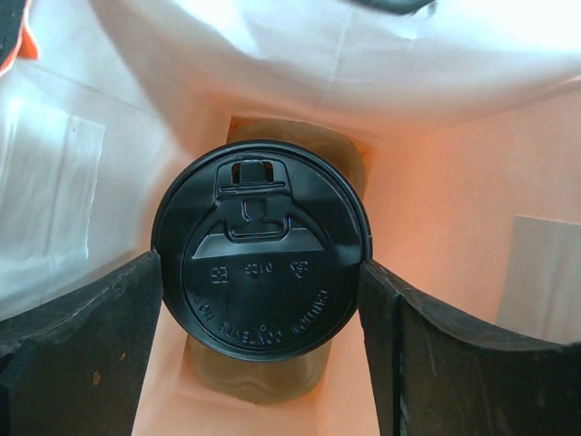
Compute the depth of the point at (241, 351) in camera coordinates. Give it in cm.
approx. 14.7 cm
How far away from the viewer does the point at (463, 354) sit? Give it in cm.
approx. 6.4 cm
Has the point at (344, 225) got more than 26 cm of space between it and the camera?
no
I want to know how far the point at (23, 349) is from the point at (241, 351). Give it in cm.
approx. 9.1 cm
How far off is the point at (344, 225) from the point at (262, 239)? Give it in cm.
approx. 3.0 cm
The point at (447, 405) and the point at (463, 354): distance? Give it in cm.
approx. 1.3 cm
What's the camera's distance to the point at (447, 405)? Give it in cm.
approx. 7.0 cm
